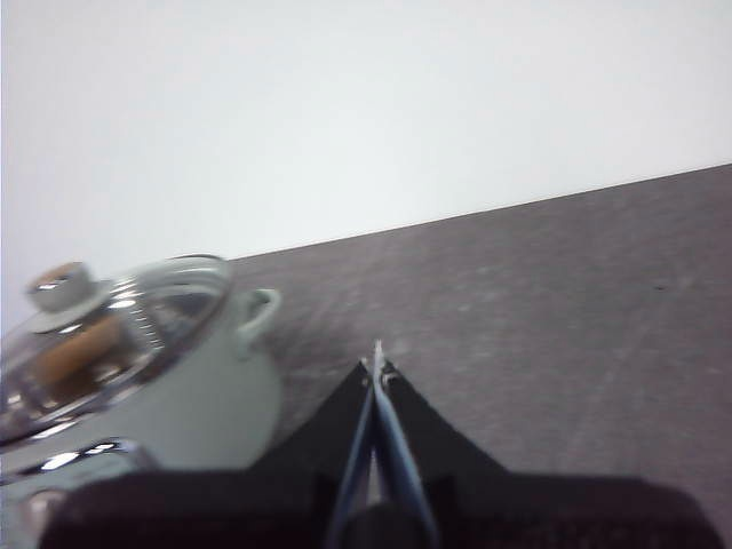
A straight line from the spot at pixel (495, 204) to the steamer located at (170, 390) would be 56.6 cm long.
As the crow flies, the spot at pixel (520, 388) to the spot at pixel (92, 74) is 77.9 cm.
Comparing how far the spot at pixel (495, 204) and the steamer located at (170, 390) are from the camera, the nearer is the steamer located at (170, 390).
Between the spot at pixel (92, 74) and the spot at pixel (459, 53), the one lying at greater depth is the spot at pixel (92, 74).
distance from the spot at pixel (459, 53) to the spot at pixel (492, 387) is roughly 46.0 cm
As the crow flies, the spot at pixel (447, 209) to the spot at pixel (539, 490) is 75.6 cm.
